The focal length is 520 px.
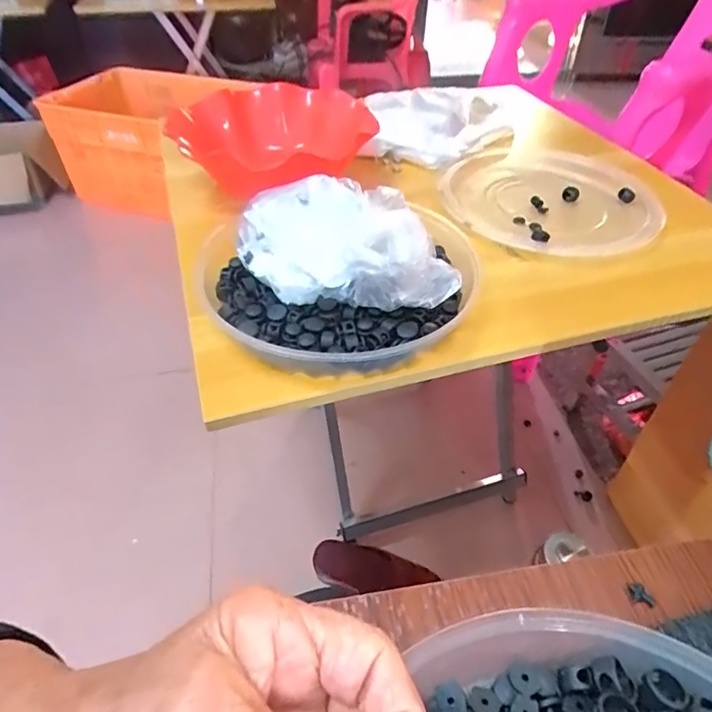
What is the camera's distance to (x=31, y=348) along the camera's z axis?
1561mm

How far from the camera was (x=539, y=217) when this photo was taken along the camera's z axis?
1.841 ft

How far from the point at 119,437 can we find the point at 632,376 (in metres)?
1.531

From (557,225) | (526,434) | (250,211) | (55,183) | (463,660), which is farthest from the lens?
(55,183)

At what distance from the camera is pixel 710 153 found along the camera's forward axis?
100.4 centimetres

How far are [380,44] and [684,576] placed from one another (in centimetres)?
177.2

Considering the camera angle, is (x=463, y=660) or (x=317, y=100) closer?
(x=463, y=660)

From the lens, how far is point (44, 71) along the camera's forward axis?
1970mm

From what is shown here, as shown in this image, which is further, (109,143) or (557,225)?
(109,143)

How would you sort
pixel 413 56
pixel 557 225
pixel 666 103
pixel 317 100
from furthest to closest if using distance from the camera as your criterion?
1. pixel 413 56
2. pixel 666 103
3. pixel 317 100
4. pixel 557 225

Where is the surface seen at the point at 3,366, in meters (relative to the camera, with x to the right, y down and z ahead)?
(-1.063, 0.032, 1.571)

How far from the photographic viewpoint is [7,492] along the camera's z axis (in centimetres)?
165.2

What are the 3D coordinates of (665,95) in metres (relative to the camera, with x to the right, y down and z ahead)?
(0.459, -0.387, 0.773)

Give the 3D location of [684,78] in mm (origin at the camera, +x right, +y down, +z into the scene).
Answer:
(471, -399, 748)

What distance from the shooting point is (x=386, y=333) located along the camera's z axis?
40.8 centimetres

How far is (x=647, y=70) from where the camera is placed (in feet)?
2.460

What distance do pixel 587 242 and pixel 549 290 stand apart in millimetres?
86

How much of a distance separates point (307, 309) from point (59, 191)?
63.48 inches

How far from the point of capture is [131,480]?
174.8cm

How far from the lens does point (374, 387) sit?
0.395 m

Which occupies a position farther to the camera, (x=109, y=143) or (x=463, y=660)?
(x=109, y=143)

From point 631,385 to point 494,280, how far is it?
81.5 centimetres

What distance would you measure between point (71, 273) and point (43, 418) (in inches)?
19.40
